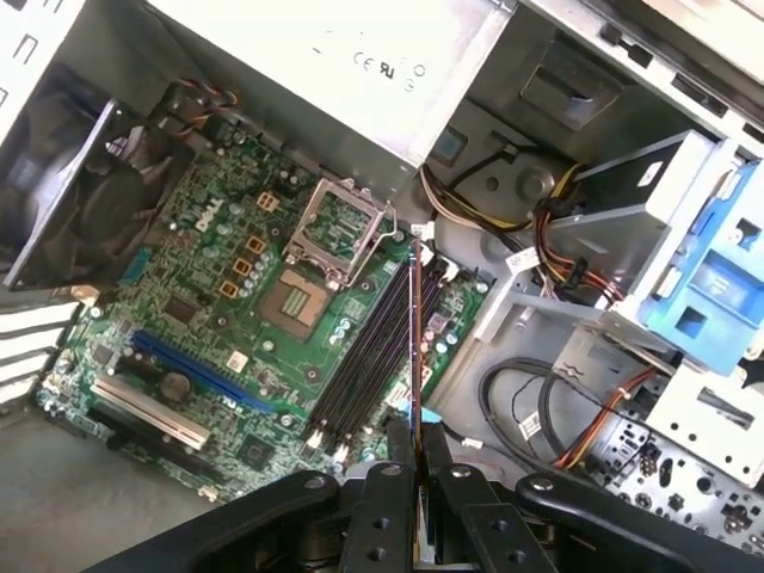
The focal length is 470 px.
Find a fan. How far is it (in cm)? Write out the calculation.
Position in the image: (88, 178)
Opposite edges: (14, 289), (123, 109)
Span in pixels = √((123 − 14)² + (289 − 109)²) = 210 px
Real span ≈ 8.7 cm
Distance from the camera = focal length × real span ÷ span in pixels = 470 × 8.7 ÷ 210 = 19.5 cm
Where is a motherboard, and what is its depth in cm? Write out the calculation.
Position in the image: (240, 367)
Opposite edges: (181, 483), (332, 182)
Span in pixels = √((332 − 181)² + (483 − 182)²) = 337 px
Real span ≈ 24.5 cm
Distance from the camera = focal length × real span ÷ span in pixels = 470 × 24.5 ÷ 337 = 34.2 cm
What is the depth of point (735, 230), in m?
0.199
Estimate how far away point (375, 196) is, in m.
0.317
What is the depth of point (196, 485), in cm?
34.6
